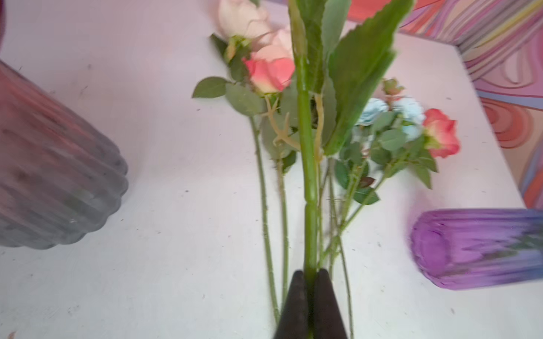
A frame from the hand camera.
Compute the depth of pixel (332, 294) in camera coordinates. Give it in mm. ~82mm.
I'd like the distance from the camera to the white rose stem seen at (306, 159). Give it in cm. ~8.8cm.
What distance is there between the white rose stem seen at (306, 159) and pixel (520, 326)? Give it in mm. ~568mm.
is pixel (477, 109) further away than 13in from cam Yes.
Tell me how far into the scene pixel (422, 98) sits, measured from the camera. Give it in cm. ~48.5cm.
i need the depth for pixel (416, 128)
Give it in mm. ~372mm.
